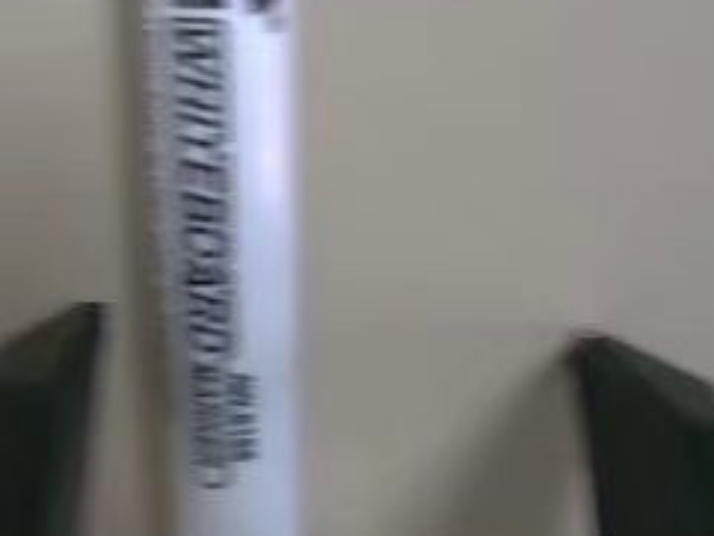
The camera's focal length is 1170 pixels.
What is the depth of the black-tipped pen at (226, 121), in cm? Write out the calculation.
Real span ≈ 1.5 cm
Edges: (143, 123), (294, 120)
Span in pixels = √((294 − 143)² + (123 − 120)²) = 151 px
Depth = focal length × real span ÷ span in pixels = 1170 × 1.5 ÷ 151 = 11.6 cm
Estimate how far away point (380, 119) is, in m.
0.12
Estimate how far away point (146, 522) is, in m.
0.15
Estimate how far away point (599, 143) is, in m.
0.12
